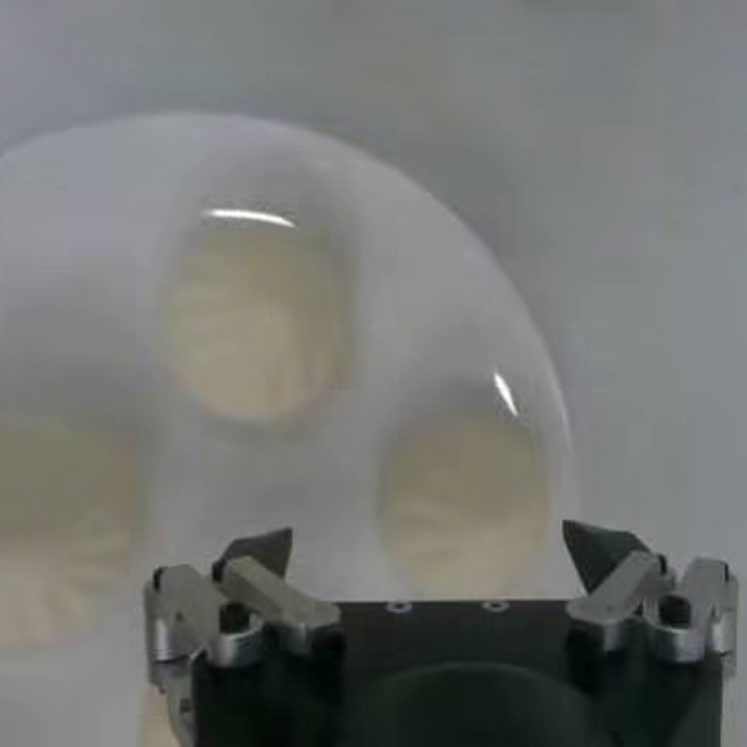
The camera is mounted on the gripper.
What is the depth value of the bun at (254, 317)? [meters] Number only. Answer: 0.293
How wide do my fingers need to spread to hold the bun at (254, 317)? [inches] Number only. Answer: 3.2
